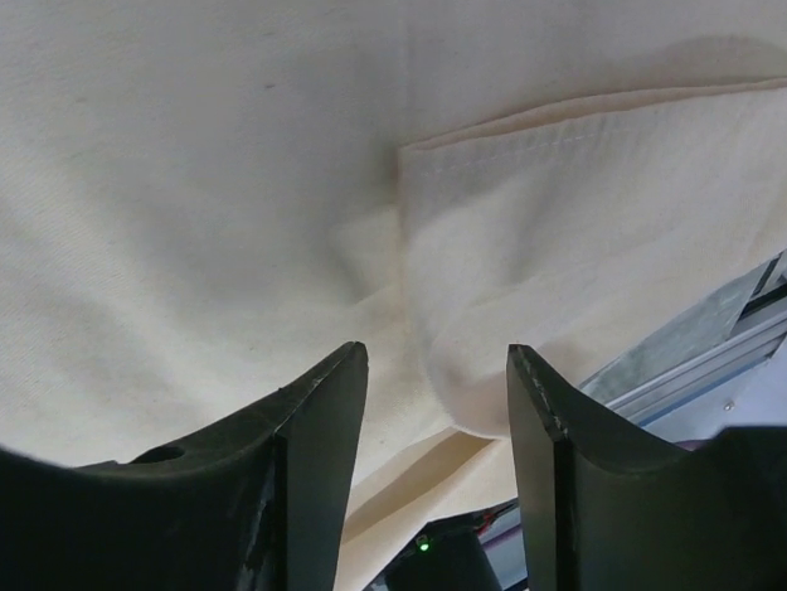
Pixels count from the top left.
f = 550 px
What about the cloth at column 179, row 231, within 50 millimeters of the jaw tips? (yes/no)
no
